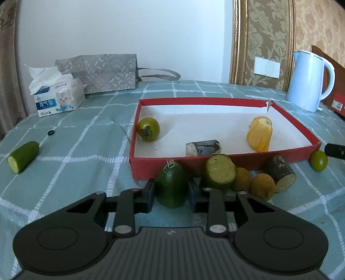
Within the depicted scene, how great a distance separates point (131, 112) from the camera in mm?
344

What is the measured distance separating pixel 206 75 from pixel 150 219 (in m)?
0.785

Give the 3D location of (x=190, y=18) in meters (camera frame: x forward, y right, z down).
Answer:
(0.603, 0.093, -0.606)

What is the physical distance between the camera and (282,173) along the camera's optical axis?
5.98 inches

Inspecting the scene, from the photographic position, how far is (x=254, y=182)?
15.3 centimetres

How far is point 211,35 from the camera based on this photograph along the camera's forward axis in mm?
655

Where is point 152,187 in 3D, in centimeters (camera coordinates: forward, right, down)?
(12.8, -1.5, 3.5)

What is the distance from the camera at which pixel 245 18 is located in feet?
1.713

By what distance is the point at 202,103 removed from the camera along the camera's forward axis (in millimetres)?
336

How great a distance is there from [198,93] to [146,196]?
43.1 cm

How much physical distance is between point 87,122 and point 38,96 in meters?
0.203

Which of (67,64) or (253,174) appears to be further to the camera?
(67,64)

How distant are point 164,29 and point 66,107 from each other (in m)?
0.582

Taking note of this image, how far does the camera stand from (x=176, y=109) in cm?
33.1

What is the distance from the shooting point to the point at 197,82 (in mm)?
598

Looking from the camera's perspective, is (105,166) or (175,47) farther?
(175,47)

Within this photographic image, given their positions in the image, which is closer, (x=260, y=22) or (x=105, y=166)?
(x=105, y=166)
